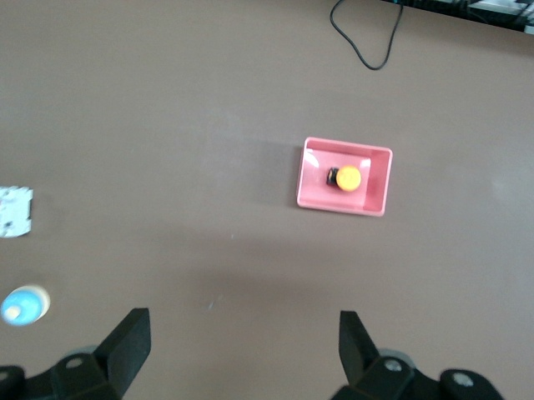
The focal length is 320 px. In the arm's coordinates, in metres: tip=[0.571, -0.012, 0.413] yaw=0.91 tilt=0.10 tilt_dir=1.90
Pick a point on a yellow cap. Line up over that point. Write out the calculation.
Yellow cap: at (349, 177)
Where the gripper would land: (248, 227)
Gap right in the picture: about 0.157 m
Gap up in the picture: about 0.085 m
Picture right, in the arm's axes = (cos(yaw), sin(yaw)) = (cos(0.91), sin(0.91)) = (0.614, 0.790)
Picture up, in the arm's axes = (-sin(yaw), cos(yaw)) = (-0.790, 0.614)
Move = gap right * picture right + gap up * picture up = 0.157 * (0.614, 0.790) + 0.085 * (-0.790, 0.614) = (0.029, 0.176) m
New position = tip + move = (0.571, -0.012) + (0.029, 0.176) = (0.600, 0.164) m
Length of the move = sqrt(0.029^2 + 0.176^2) = 0.178 m
Lined up before moving (within 0.02 m)? 0.178 >= 0.02, so no
